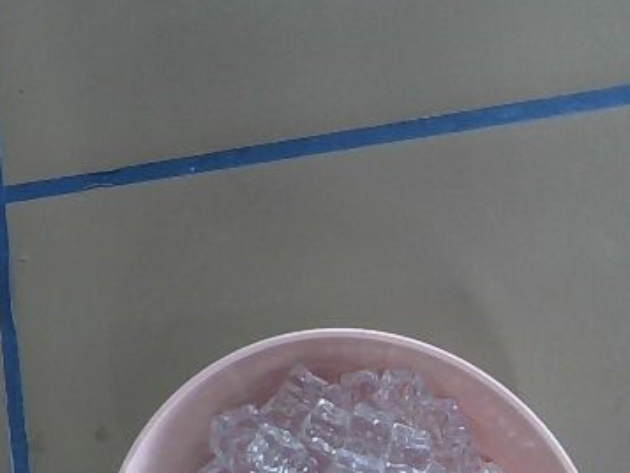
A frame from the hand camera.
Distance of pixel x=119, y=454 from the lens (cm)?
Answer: 43.3
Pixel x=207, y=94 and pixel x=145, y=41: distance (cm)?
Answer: 4.7
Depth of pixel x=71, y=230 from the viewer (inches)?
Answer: 17.5
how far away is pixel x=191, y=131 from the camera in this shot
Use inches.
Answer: 17.4
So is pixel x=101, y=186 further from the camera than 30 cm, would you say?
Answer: Yes
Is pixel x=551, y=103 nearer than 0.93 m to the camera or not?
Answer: Yes
